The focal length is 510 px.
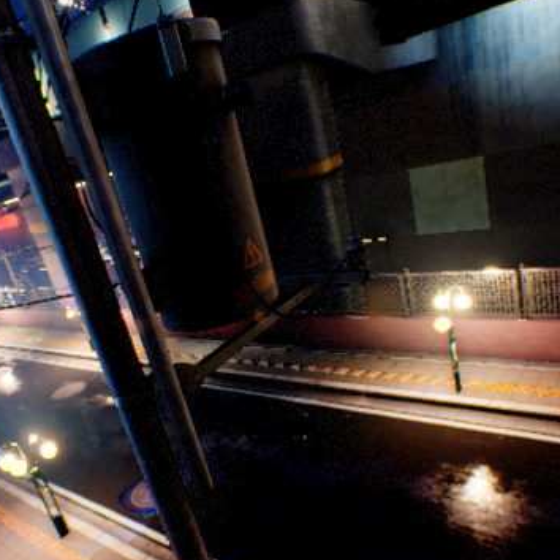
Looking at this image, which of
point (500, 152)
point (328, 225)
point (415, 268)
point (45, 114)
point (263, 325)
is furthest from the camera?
point (415, 268)

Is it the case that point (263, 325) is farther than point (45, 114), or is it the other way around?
point (263, 325)

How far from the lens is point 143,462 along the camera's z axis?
2742mm

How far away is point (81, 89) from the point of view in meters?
2.44

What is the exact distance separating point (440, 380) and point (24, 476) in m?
10.9

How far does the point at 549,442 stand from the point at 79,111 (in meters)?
10.4

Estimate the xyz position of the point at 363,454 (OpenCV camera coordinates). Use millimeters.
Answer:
(1677, 3675, 10631)

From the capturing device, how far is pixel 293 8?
13876mm

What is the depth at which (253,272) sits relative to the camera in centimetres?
302

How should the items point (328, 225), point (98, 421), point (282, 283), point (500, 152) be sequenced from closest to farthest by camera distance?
point (282, 283)
point (98, 421)
point (328, 225)
point (500, 152)

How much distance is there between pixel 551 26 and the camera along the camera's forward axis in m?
19.6

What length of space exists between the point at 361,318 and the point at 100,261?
40.4ft

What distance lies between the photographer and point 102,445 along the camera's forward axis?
13032 mm

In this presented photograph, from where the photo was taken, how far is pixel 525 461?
31.6ft

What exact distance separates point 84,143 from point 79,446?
12980 mm

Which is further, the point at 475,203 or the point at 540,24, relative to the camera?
the point at 475,203

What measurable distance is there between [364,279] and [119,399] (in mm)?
2109

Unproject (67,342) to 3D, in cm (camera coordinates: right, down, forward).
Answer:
(-968, 286, 2168)

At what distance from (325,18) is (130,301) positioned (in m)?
14.0

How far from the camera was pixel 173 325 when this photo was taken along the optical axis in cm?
305

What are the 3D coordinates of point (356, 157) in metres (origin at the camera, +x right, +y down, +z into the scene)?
(3.37, -5.57, 24.83)

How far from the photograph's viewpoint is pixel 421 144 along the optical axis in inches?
912

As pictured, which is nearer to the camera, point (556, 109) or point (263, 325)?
point (263, 325)
